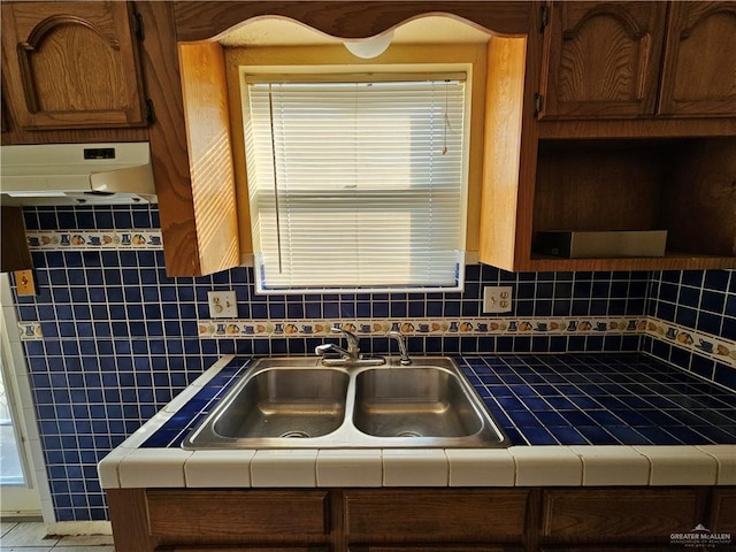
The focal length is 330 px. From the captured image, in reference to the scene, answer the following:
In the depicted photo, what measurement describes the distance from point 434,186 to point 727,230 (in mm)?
950

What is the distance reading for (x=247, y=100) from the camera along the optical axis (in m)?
1.28

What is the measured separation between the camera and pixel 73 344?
4.58ft

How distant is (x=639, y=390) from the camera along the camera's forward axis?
3.60 ft

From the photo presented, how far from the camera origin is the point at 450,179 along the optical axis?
136 centimetres

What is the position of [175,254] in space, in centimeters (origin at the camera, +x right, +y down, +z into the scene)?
(-59, -7, 101)

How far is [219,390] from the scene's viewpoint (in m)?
1.14

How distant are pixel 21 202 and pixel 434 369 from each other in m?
1.65

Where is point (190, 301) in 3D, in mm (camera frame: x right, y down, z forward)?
(-745, 108, 1375)

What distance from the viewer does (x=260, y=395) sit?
4.22 ft

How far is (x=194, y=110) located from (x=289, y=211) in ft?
1.57

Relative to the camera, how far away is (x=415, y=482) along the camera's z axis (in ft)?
2.58

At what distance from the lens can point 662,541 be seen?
81 cm

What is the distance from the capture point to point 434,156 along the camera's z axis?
134cm

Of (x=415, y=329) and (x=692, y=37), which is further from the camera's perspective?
(x=415, y=329)

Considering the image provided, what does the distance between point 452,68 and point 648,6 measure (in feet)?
1.89

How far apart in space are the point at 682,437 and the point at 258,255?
4.80ft

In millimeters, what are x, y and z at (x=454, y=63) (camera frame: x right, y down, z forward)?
(325, -795, 1229)

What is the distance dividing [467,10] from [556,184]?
0.67 meters

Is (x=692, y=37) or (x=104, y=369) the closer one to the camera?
(x=692, y=37)

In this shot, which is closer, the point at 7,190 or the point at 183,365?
the point at 7,190
